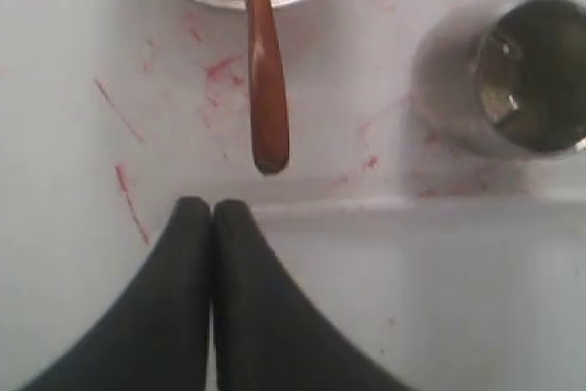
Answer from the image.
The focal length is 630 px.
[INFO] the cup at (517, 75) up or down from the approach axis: down
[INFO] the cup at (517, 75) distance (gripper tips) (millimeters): 279
